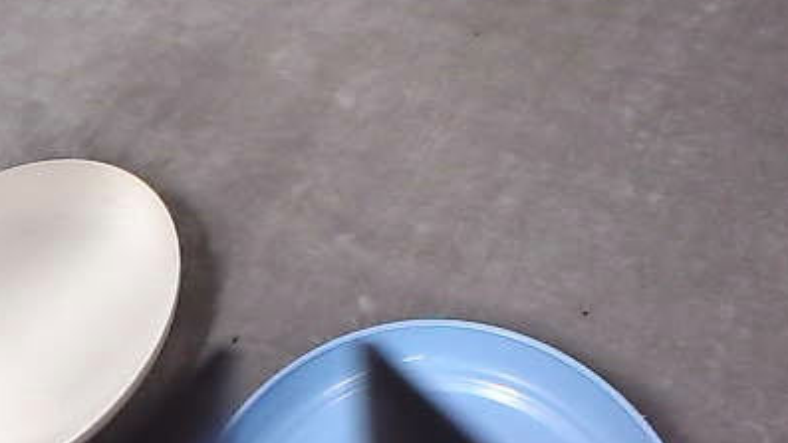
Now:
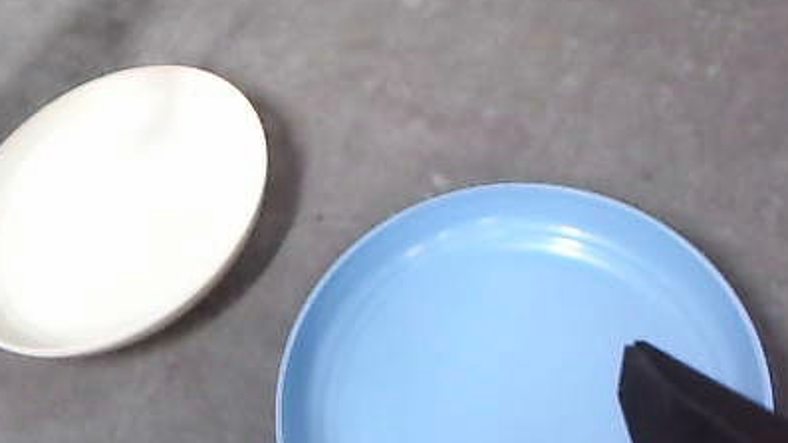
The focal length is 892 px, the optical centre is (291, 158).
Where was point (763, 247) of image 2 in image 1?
[706, 402]
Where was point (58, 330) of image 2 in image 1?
out of view
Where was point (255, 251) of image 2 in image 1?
[160, 375]
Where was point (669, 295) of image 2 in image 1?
out of view
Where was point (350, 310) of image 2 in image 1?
out of view
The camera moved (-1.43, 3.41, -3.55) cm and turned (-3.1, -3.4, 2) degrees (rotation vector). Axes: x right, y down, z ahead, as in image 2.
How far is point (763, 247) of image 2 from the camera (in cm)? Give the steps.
Match in image 1: (706, 402)
Lens distortion: small
With the camera's turn undone = (706, 402) rotated by (3.1, 3.4, -2) degrees = (774, 342)
Shift in y = 342 - 247 = 95 px
Pixels from centre = 342 - 158 = 184 px
Depth = (focal length × move down - pixels from centre × move ahead) / shift = (892 × 3.41 - 184 × (-3.55)) / 95 = (3041.72 - (-653.2)) / 95 = 3694.92 / 95 = 38.9 cm
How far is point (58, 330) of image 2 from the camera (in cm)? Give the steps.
Match in image 1: out of view, so can't triangulate
Estimated depth ≈ 49.0 cm
